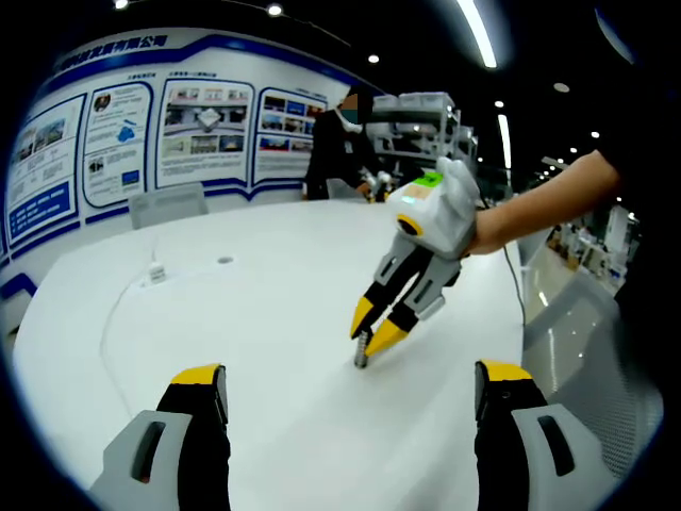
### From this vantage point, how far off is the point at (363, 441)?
6.3 in

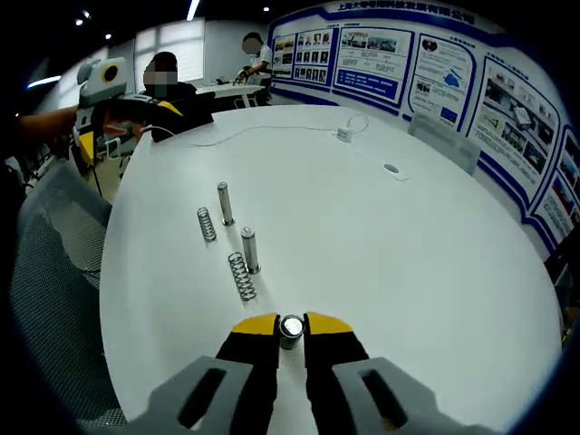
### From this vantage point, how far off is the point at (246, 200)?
10.7 in

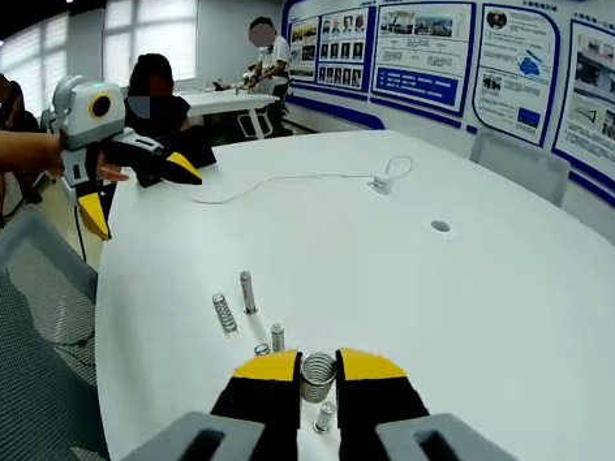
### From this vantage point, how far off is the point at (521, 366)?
8.9 in

